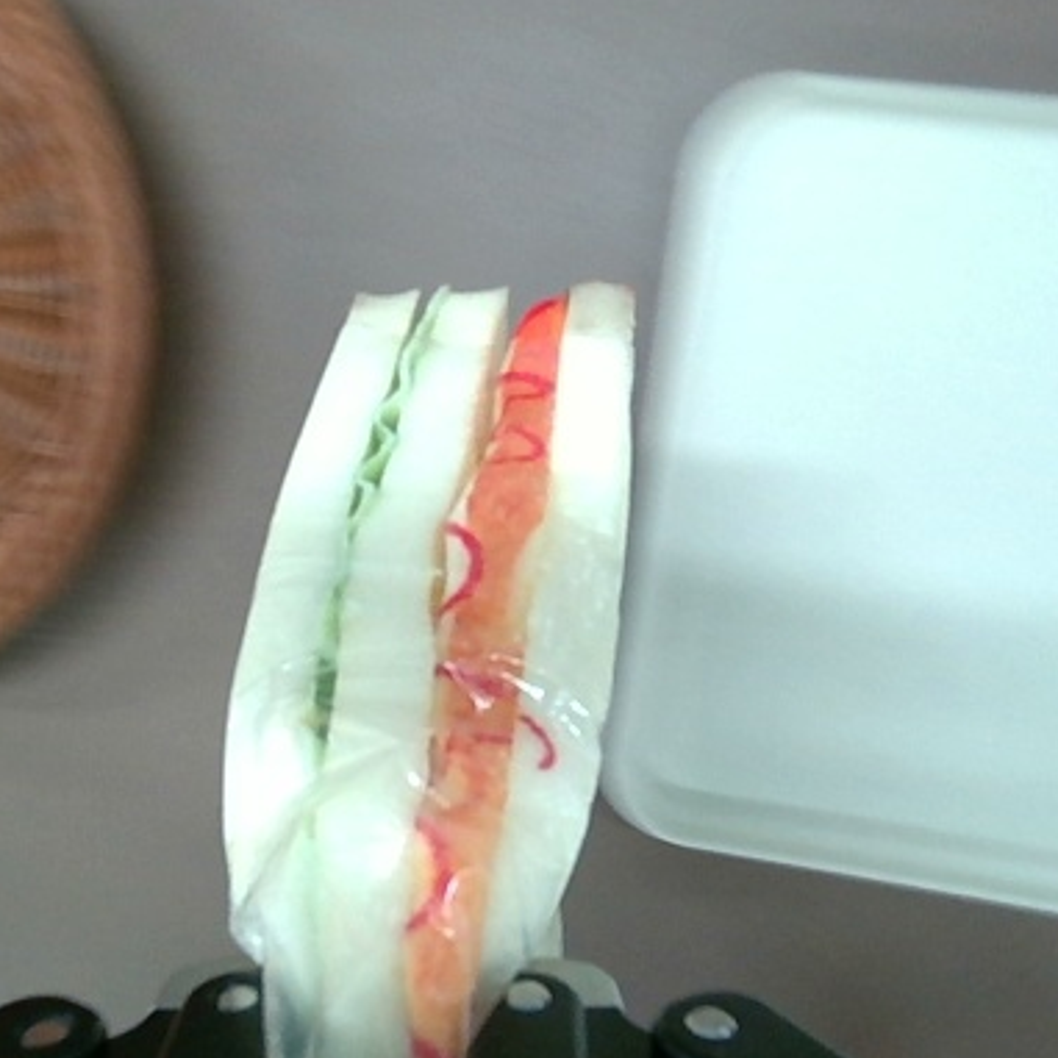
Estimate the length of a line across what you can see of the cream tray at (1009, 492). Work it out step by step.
Actual size: about 27.2 cm
Opposite edges: (983, 899), (1053, 97)
Size in the image = sqrt((1053 - 983)^2 + (899 - 97)^2) = 805 px
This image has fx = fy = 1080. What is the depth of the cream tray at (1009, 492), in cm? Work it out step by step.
Distance from the camera = focal length * actual size / size in the image = 1080 * 27.2 / 805 = 36.5 cm
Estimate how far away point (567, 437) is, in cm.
15.4
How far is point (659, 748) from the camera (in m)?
0.40
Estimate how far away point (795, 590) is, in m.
0.38
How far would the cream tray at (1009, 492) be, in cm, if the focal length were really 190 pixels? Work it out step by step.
Distance from the camera = focal length * actual size / size in the image = 190 * 27.2 / 805 = 6.4 cm
